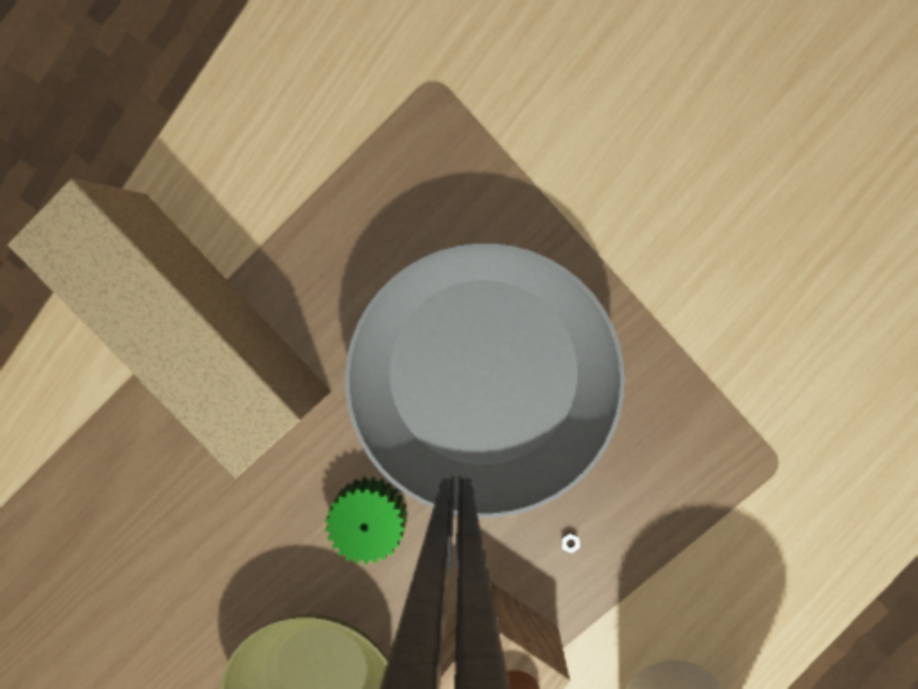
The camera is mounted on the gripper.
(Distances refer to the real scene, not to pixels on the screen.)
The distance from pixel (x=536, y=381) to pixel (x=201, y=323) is 182 mm.
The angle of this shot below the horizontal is 82°.
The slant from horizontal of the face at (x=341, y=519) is 1°.
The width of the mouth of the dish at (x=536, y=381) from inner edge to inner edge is 144 mm.
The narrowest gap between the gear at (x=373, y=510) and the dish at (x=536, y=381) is 18 mm.
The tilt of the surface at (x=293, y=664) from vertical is 90°.
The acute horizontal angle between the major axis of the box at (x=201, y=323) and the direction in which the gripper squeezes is 49°.
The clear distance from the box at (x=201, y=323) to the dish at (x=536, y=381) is 17 mm.
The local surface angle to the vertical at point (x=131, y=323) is 90°.
